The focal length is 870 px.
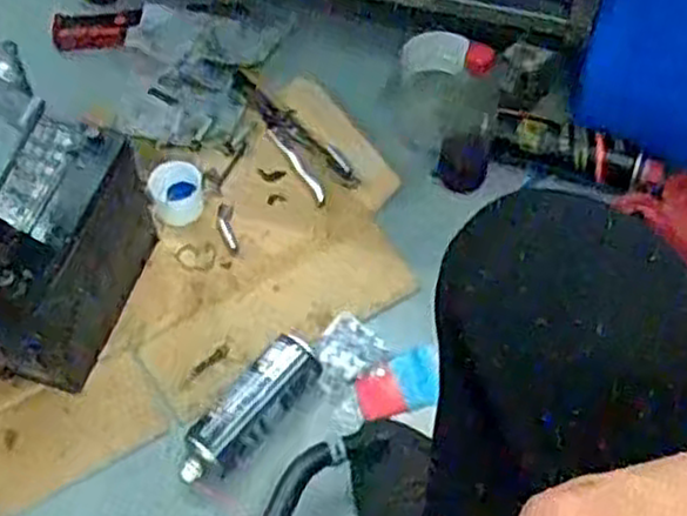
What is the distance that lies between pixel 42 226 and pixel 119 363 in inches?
7.55

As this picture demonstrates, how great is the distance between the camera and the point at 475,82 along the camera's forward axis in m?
1.13

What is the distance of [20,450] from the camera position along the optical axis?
95.8 cm

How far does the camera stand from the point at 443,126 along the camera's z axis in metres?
1.15

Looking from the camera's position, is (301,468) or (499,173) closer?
(301,468)

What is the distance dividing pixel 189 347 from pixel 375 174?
1.066ft

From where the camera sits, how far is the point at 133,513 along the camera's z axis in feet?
2.93

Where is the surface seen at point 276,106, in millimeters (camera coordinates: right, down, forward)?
(-92, -209, 1198)

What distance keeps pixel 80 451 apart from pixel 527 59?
71.1 centimetres

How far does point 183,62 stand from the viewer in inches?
48.34

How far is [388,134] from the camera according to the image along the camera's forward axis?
117.4 centimetres

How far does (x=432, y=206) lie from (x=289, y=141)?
0.692 ft

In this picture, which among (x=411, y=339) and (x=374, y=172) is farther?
(x=374, y=172)

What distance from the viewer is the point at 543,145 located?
3.734 feet

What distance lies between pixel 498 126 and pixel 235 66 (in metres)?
0.38

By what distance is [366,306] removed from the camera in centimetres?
105.7

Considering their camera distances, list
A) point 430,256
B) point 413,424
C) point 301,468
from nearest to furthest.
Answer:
point 301,468, point 413,424, point 430,256

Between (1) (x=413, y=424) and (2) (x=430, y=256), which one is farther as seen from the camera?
(2) (x=430, y=256)

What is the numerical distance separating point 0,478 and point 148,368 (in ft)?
0.64

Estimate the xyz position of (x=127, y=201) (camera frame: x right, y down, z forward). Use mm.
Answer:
(-240, -63, 962)

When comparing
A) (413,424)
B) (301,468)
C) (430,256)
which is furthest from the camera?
(430,256)

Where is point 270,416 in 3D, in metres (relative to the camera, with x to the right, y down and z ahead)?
(-0.077, 0.166, 0.921)

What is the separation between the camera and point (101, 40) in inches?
48.67
